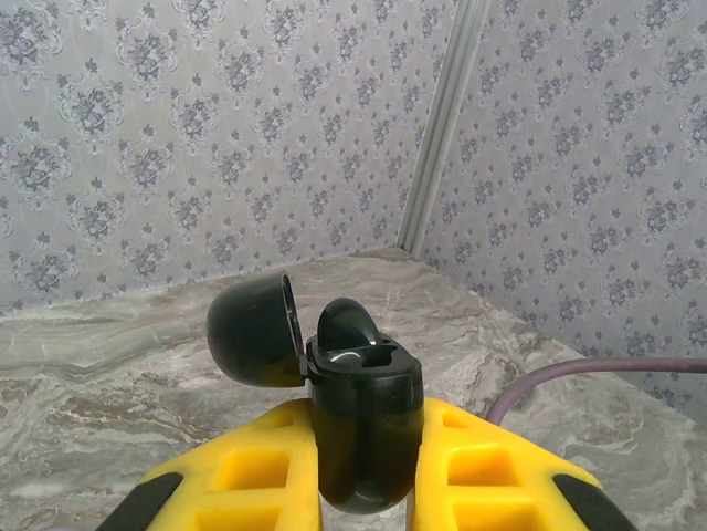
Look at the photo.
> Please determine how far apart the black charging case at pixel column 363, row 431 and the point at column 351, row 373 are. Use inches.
0.4in or so.
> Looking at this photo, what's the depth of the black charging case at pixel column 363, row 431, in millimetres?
Its depth is about 72mm.
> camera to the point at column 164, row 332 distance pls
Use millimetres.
Depth: 519mm.
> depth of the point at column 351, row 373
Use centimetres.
Its depth is about 7.2cm.
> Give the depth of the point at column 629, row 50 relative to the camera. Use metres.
Roughly 0.629m.
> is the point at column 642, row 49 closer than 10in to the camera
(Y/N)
N
